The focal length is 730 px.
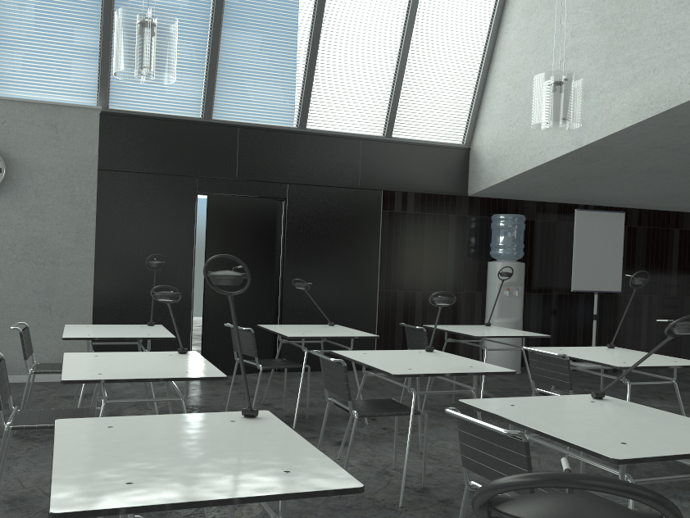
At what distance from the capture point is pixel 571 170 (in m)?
7.35

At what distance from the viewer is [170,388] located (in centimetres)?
645

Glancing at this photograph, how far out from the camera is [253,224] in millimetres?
7406

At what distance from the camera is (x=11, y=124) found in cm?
646

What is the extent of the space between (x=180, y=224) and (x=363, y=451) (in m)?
3.52

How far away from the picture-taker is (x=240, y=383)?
6.86m

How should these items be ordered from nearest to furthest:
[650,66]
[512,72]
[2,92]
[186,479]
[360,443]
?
[186,479] → [360,443] → [650,66] → [2,92] → [512,72]

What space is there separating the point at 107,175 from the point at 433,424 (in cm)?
389

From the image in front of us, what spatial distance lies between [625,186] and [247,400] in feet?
22.1

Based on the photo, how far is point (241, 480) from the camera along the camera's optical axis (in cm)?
174

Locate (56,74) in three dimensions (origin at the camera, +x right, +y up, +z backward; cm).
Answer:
(-266, 170, -672)

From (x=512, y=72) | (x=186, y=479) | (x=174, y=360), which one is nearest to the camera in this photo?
(x=186, y=479)

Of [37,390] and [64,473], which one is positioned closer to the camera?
[64,473]

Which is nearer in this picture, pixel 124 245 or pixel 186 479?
pixel 186 479

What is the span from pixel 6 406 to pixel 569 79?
484 cm

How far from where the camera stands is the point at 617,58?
6198mm

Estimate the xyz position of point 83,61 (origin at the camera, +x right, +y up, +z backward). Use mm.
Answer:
(-2434, 1830, -6782)

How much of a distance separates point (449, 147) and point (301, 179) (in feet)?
5.90

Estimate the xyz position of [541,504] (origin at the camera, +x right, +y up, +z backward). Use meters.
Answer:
(0.15, -0.18, -0.53)

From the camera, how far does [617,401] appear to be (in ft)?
9.74

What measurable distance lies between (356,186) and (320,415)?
119 inches

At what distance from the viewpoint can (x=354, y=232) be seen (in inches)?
309
